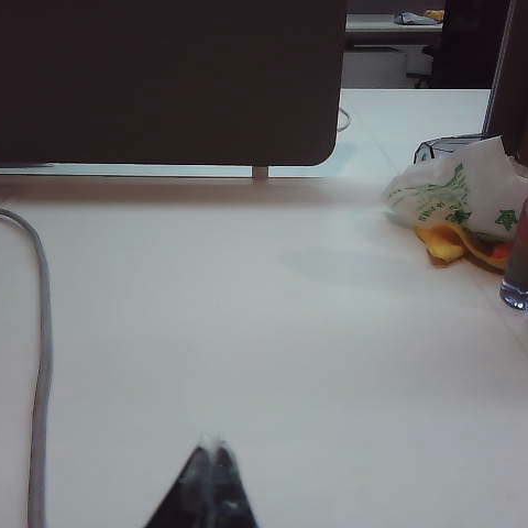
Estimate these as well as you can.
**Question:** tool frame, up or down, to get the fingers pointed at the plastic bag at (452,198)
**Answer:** Down.

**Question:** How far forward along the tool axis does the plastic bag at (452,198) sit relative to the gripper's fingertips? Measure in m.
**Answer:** 0.350 metres.

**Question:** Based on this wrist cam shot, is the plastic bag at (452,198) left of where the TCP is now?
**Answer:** no

